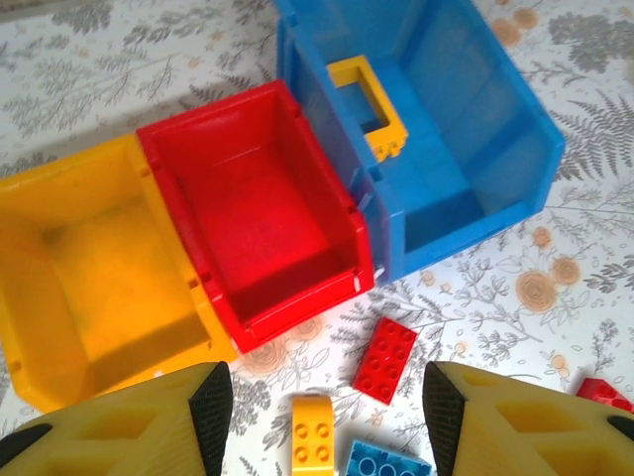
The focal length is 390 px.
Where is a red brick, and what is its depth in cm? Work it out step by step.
Location: (386, 360)
Edge pixels: (369, 395), (400, 324)
Size in the image = √((400 - 369)² + (395 - 324)²) = 77 px
True size ≈ 6.2 cm
Distance from the camera = focal length · true size / size in the image = 390 · 6.2 / 77 = 31.4 cm
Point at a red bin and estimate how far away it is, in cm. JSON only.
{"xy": [263, 212], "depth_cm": 35.3}
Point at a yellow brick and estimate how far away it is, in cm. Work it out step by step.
Location: (312, 436)
Edge pixels: (291, 435), (334, 435)
Size in the image = 334 - 291 = 43 px
True size ≈ 3.2 cm
Distance from the camera = focal length · true size / size in the image = 390 · 3.2 / 43 = 29.0 cm
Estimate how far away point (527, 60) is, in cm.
44.5
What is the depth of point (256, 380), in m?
0.315
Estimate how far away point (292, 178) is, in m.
0.360
